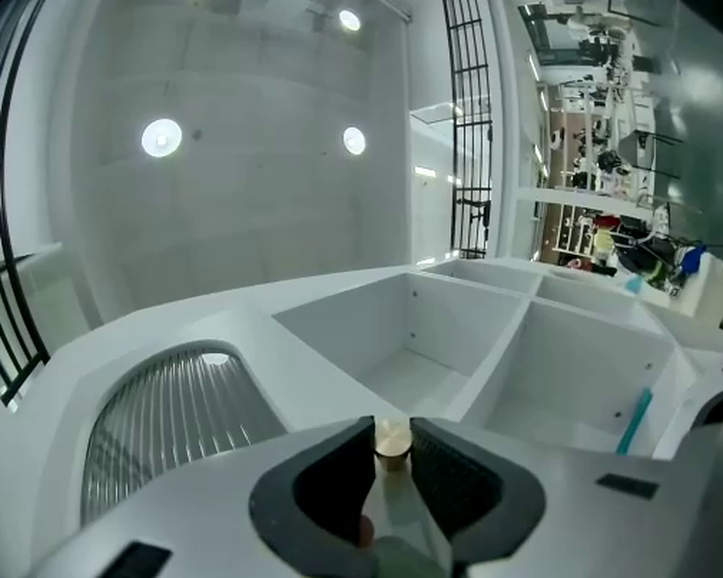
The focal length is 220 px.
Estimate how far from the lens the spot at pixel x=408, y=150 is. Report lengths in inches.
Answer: about 189.1 in
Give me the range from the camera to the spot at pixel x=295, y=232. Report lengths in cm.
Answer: about 496.9 cm
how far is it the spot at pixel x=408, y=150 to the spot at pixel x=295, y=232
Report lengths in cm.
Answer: about 335.7 cm
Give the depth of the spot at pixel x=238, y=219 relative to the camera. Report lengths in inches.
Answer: about 163.3 in
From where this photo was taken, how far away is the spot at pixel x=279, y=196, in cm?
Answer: about 458.3 cm
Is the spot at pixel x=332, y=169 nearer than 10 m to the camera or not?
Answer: yep
